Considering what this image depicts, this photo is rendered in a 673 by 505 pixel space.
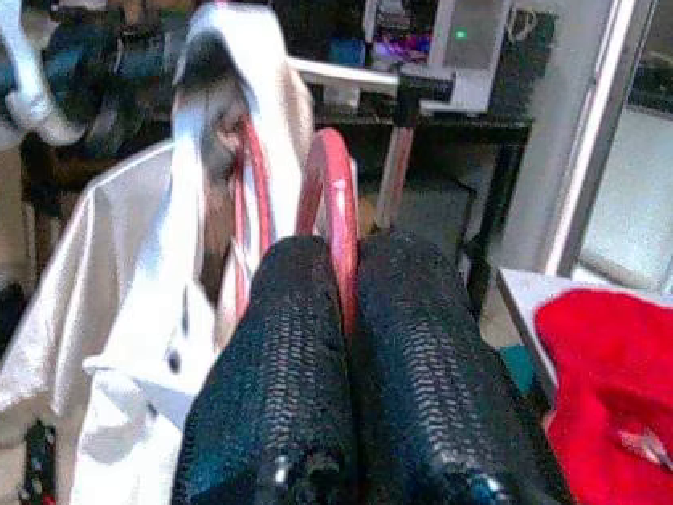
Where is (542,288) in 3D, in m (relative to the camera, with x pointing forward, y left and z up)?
(0.743, -0.228, -0.038)

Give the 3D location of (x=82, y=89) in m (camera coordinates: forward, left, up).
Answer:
(0.314, 0.129, 0.083)

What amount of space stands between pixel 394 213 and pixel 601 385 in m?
0.31

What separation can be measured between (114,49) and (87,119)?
0.04 metres

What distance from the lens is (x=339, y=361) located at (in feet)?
0.22

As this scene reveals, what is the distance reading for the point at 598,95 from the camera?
1.76m

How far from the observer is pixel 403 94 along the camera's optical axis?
2.233 feet

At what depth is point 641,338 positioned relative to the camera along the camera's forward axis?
24.36 inches

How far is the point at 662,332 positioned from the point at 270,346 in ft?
2.14

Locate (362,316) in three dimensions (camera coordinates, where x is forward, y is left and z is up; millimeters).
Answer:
(75, -3, -7)

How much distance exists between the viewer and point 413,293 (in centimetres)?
7.4

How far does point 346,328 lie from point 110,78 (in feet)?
0.93

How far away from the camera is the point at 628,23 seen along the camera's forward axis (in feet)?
5.47

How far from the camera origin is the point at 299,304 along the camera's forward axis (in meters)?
0.07

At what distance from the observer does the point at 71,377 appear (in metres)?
0.67

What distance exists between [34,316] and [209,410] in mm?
663

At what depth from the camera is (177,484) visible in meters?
0.06

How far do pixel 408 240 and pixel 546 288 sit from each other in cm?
69.7
